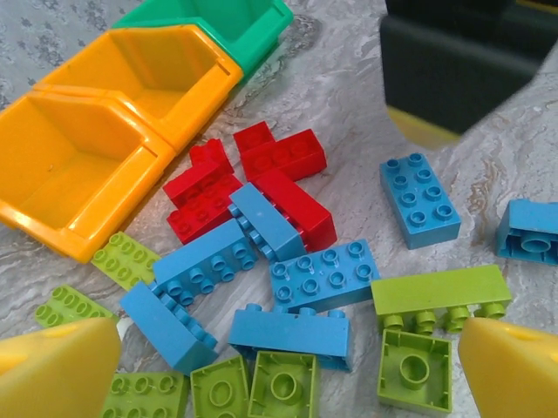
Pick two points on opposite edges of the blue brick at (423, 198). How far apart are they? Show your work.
Real size: about 3.2 cm
Opposite edges: (394, 211), (443, 190)
Size in the image = sqrt((443 - 394)^2 + (211 - 190)^2) = 53 px
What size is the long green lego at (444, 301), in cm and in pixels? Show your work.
Real size: about 6.3 cm
Opposite edges: (375, 311), (510, 293)
Size in the image = sqrt((510 - 375)^2 + (311 - 293)^2) = 136 px
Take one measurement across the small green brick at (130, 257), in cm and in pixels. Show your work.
Real size: about 3.1 cm
Opposite edges: (114, 281), (140, 244)
Size in the image = sqrt((140 - 114)^2 + (281 - 244)^2) = 45 px
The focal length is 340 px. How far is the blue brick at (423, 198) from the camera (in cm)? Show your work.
Depth = focal length * real size / size in the image = 340 * 3.2 / 53 = 20.5 cm
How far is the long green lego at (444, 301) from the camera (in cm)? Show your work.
Depth = focal length * real size / size in the image = 340 * 6.3 / 136 = 15.8 cm
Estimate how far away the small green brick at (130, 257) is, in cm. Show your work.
Depth = focal length * real size / size in the image = 340 * 3.1 / 45 = 23.4 cm
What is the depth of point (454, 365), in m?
0.176
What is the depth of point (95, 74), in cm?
39.1
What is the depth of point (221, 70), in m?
0.349
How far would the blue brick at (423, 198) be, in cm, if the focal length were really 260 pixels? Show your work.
Depth = focal length * real size / size in the image = 260 * 3.2 / 53 = 15.7 cm
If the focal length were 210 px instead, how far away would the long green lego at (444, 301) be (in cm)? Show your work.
Depth = focal length * real size / size in the image = 210 * 6.3 / 136 = 9.7 cm
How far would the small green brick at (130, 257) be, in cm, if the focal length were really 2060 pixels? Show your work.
Depth = focal length * real size / size in the image = 2060 * 3.1 / 45 = 141.9 cm
